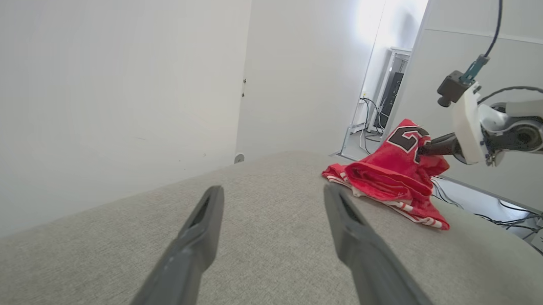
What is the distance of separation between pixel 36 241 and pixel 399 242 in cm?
37.3

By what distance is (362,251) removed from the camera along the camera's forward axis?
0.233 feet

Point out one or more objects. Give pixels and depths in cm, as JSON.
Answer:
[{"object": "garment", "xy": [389, 173], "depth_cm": 36.6}, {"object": "white wall", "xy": [77, 79], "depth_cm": 36.7}]

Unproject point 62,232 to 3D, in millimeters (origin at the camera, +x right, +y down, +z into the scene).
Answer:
(-198, 75, 228)

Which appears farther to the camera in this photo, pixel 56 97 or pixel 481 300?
pixel 56 97

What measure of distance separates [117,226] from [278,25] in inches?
28.59

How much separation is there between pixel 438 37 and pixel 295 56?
2.703 feet

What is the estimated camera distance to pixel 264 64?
789 millimetres

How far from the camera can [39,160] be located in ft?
1.16

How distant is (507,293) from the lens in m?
0.24

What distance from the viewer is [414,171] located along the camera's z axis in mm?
399

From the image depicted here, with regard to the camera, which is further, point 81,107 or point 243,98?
point 243,98

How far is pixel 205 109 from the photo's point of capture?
22.64 inches

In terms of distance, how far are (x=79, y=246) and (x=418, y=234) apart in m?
0.38

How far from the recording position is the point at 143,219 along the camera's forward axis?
259 millimetres

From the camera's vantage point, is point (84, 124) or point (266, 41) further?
point (266, 41)

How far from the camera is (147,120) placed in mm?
472

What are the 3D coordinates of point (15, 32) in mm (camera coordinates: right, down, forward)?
(-309, -145, 299)
